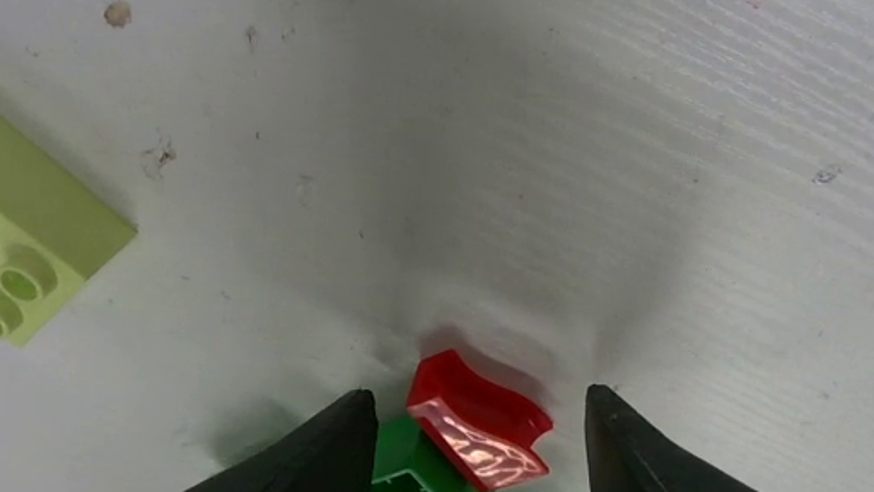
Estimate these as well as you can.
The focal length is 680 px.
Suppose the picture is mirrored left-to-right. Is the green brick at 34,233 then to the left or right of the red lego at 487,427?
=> Right
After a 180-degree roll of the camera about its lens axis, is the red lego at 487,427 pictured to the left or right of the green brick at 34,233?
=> Left
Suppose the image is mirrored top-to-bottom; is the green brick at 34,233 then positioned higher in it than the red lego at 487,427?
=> No
